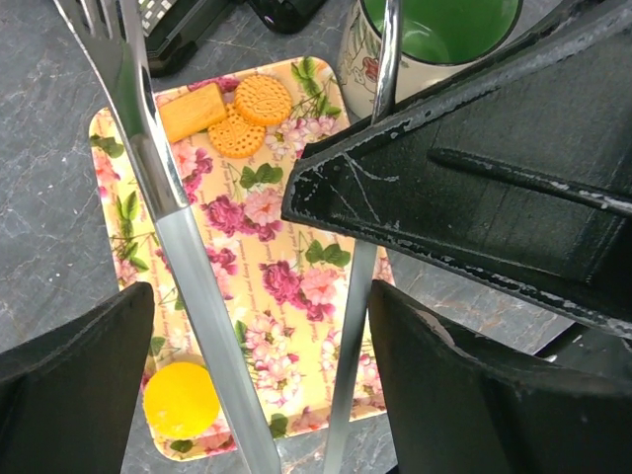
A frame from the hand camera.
- quick check: the tray at (296, 261) left or right of the tool tip
a) right
b) left
- a
- Need the left-right offset of the green-lined mug at (456, 30) wrt the fingertips.
a) left by 138 mm
b) right by 138 mm
- b
- How far must the jaws travel forward to reach the level of the yellow biscuit at (262, 94)?
a) 234 mm
b) 364 mm
- a
- Is the gripper going to be short of the tray at (296, 261) even after moving 70 mm in the direction it points?
a) No
b) Yes
- b
